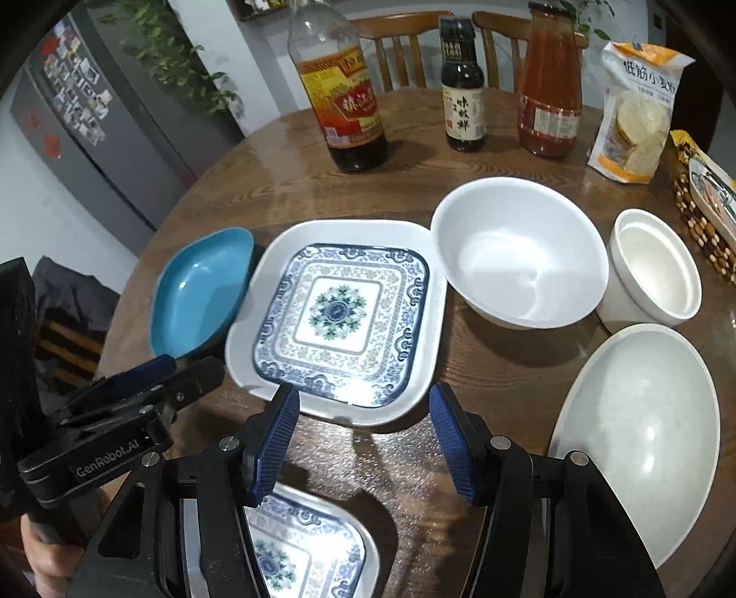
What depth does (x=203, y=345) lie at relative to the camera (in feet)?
0.64

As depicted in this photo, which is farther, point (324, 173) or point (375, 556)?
point (324, 173)

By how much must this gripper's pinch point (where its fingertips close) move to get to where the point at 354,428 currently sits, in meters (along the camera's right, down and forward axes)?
(-0.008, 0.035, 0.039)

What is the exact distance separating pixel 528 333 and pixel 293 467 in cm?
18.0

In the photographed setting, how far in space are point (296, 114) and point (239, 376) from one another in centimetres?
48.7

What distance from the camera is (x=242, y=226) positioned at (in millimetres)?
290

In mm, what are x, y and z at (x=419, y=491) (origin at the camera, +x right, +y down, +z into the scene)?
(32, 104, 142)

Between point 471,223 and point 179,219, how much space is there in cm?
41.1

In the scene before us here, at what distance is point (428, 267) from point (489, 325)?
0.06 meters

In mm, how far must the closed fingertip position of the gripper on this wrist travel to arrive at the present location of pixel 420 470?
66

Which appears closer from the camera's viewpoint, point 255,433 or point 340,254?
point 255,433

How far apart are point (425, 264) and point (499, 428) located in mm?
125

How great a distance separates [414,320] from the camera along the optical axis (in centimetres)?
18.8

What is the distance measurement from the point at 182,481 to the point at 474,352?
16.9 centimetres

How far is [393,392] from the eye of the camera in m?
0.17

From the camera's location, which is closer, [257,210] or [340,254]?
[340,254]

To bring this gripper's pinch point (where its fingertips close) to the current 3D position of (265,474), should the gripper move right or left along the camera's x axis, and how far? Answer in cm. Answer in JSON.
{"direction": "left", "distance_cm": 3.1}

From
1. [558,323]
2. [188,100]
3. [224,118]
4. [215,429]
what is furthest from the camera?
[224,118]

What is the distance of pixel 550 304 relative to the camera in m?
0.16

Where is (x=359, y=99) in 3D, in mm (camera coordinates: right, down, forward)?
(-5, -196, 204)

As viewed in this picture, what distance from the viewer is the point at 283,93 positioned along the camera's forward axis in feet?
3.15

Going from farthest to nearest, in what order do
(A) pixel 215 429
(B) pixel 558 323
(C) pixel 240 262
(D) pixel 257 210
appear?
(D) pixel 257 210 → (C) pixel 240 262 → (A) pixel 215 429 → (B) pixel 558 323

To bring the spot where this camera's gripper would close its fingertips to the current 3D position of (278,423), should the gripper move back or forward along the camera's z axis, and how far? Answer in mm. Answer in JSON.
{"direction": "back", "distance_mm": 39}

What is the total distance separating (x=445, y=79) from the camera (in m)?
0.20

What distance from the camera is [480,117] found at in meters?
0.22

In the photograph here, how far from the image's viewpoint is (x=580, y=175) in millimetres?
217

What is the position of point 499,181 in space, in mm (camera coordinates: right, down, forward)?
(95, -95, 169)
